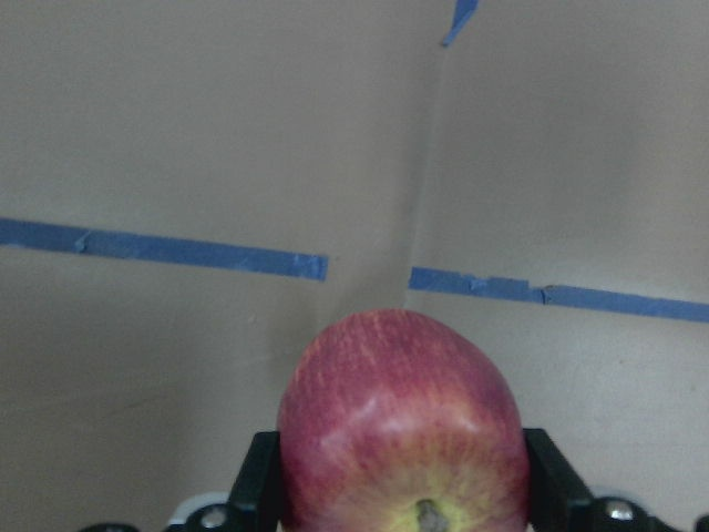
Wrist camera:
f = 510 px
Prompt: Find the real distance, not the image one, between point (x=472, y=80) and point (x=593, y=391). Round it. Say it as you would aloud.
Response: fifteen centimetres

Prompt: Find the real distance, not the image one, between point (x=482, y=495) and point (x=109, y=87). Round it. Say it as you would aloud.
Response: seventeen centimetres

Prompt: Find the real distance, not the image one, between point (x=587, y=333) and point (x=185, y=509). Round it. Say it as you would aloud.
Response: nineteen centimetres

